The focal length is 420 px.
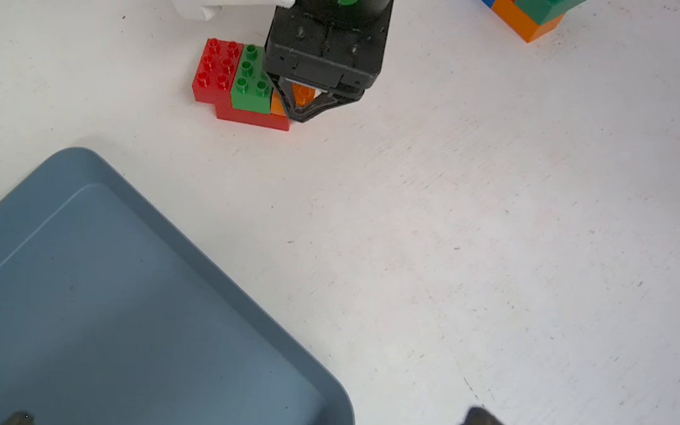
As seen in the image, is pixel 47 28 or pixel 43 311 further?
pixel 47 28

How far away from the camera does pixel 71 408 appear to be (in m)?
0.254

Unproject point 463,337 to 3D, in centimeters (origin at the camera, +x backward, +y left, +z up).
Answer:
(-31.2, -7.7, -7.7)

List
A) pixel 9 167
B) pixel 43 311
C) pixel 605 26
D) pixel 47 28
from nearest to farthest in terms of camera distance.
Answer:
pixel 43 311 → pixel 9 167 → pixel 47 28 → pixel 605 26

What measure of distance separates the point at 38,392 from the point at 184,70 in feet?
0.878

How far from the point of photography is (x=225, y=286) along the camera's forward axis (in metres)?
0.287

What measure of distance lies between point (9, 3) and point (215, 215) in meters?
0.324

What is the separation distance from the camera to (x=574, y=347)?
321 millimetres

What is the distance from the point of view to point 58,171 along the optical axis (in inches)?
11.16

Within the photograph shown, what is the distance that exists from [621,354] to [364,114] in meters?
0.232

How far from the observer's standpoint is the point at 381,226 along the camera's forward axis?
1.095 feet

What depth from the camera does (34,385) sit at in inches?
10.04

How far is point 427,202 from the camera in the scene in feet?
1.136

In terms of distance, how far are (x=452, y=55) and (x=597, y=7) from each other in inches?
5.84

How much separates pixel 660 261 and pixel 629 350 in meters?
0.069

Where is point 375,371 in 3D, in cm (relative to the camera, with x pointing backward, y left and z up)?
(-29.5, -2.0, -9.7)

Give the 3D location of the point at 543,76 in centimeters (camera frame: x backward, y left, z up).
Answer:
(-40.7, -16.8, 11.1)

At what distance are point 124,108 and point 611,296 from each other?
395 millimetres

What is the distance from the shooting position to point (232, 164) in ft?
1.104

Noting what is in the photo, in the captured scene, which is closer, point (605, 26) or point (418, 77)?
point (418, 77)

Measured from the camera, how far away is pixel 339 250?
32.2 centimetres

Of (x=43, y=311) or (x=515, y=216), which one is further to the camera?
(x=515, y=216)

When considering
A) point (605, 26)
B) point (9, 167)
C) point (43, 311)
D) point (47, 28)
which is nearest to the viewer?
point (43, 311)
